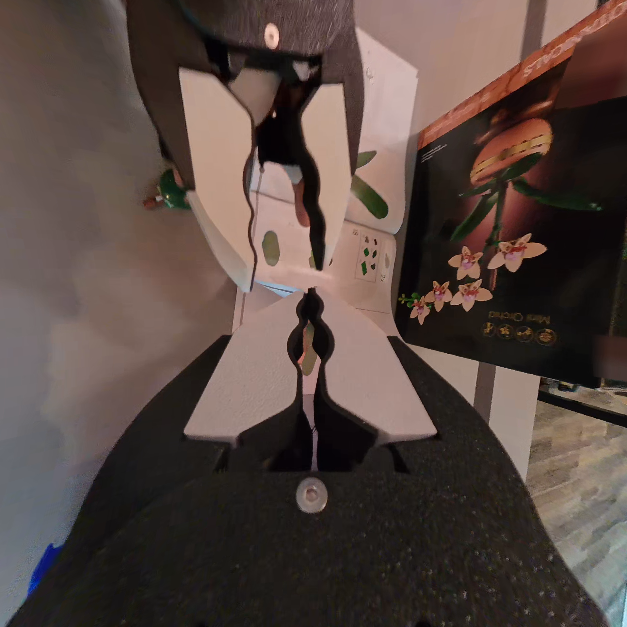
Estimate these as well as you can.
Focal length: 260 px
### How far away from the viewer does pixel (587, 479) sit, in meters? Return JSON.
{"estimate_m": 2.302}

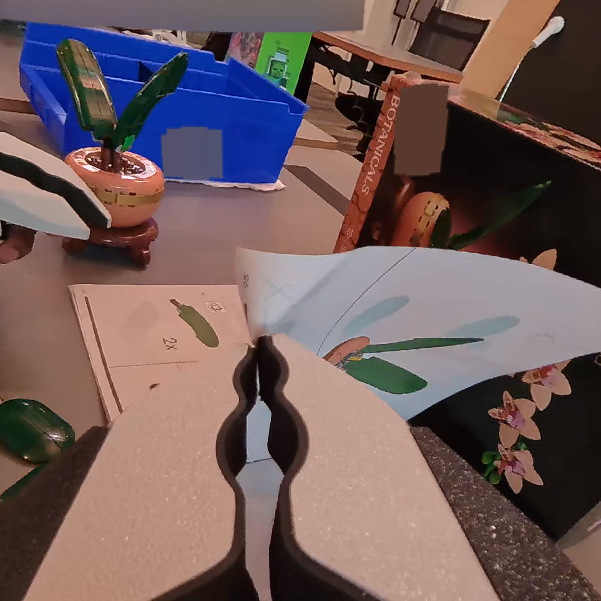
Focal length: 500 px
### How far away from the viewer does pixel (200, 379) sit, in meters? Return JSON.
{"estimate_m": 0.106}

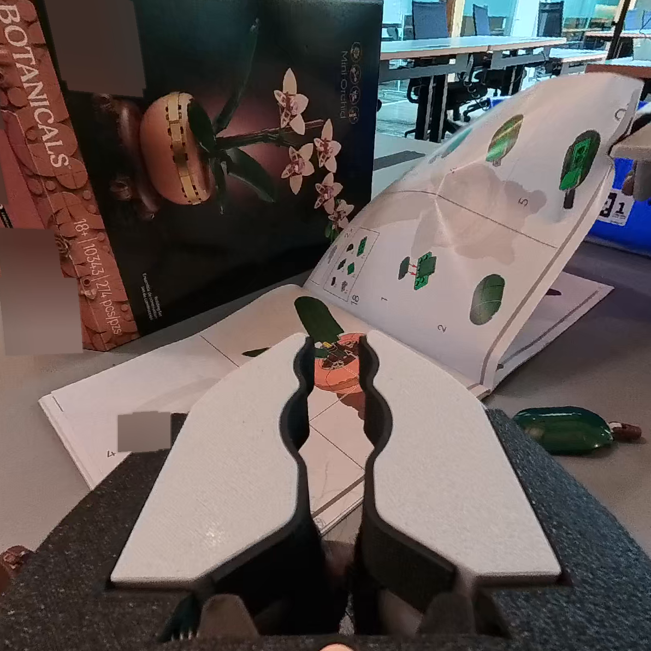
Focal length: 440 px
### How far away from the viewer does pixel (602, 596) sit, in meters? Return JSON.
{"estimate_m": 0.056}

